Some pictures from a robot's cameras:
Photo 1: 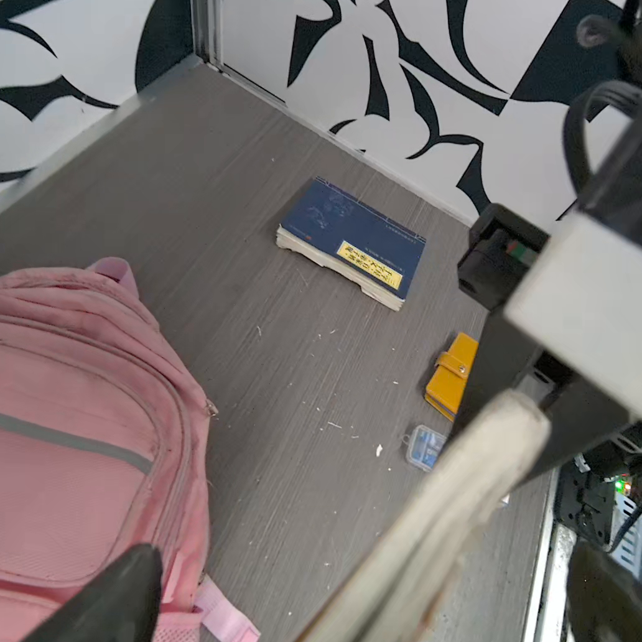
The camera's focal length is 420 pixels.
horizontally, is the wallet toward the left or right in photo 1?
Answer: Right
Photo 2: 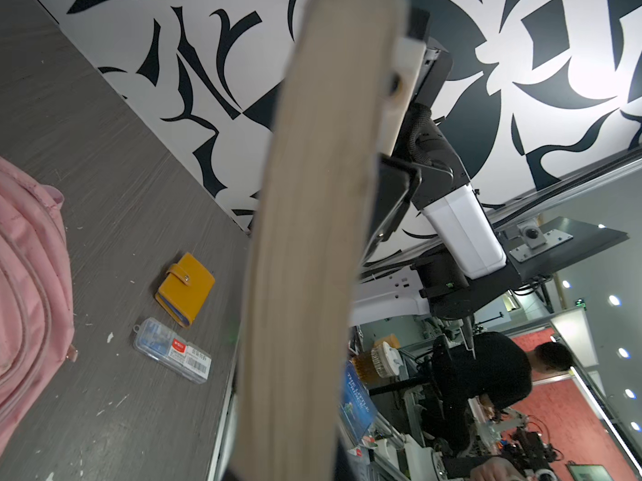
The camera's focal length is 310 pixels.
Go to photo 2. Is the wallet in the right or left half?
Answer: Left
